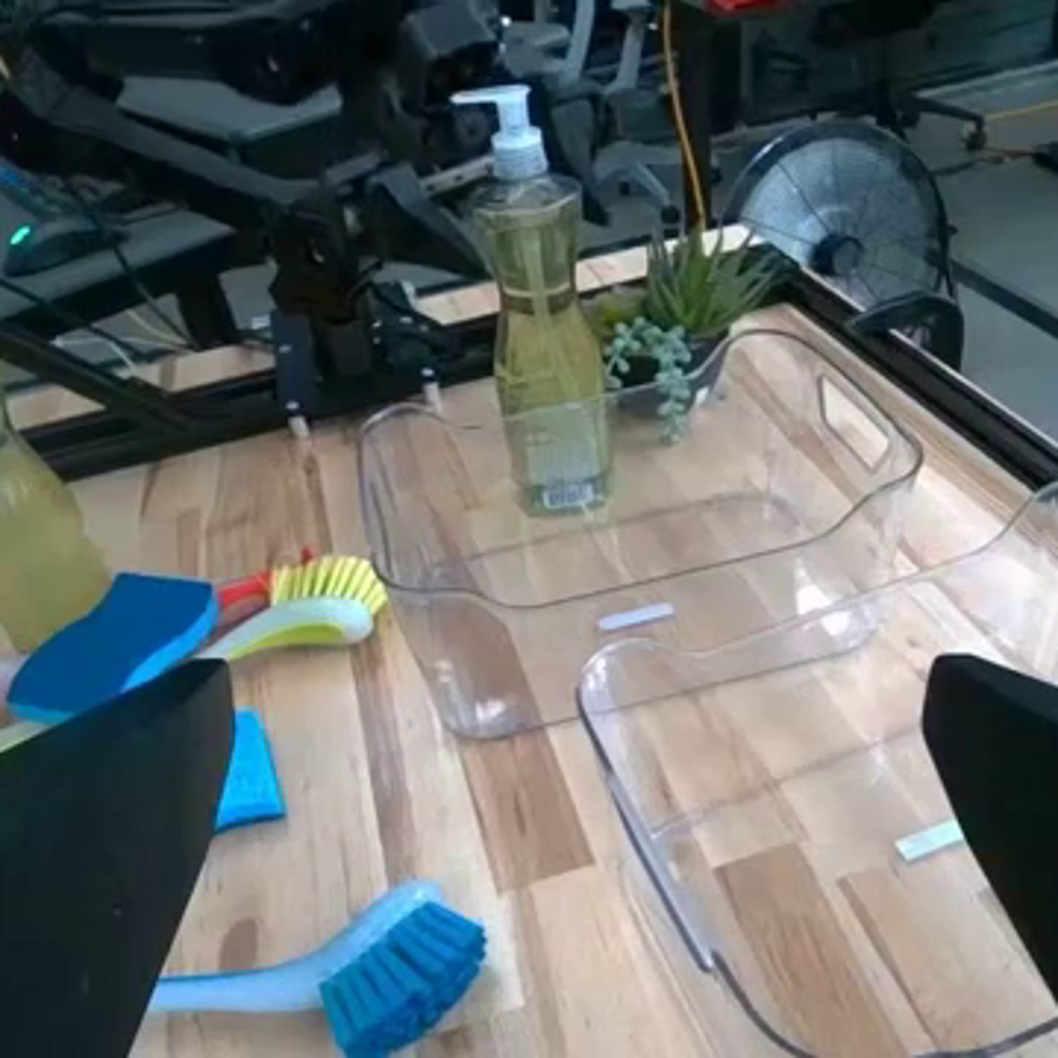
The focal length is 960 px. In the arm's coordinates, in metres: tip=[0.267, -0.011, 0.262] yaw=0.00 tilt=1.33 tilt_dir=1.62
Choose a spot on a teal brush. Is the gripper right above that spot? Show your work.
Teal brush: at (386, 980)
Where the gripper would land: below the image
Gap right in the image ~ -0.100 m
Gap up in the image ~ 0.112 m
Image right, in the arm's axes = (cos(yaw), sin(yaw)) = (cos(0.00), sin(0.00)) = (1.000, 0.000)
Image up, in the arm's axes = (-sin(yaw), cos(yaw)) = (0.000, 1.000)
Move = gap right * image right + gap up * image up = -0.100 * (1.000, 0.000) + 0.112 * (0.000, 1.000) = (-0.100, 0.112) m
New position = tip + move = (0.267, -0.011) + (-0.100, 0.112) = (0.167, 0.101) m
Length of the move = sqrt((-0.100)**2 + 0.112**2) = 0.150 m
Lined up (within 0.02 m)? 0.150 >= 0.02, so no
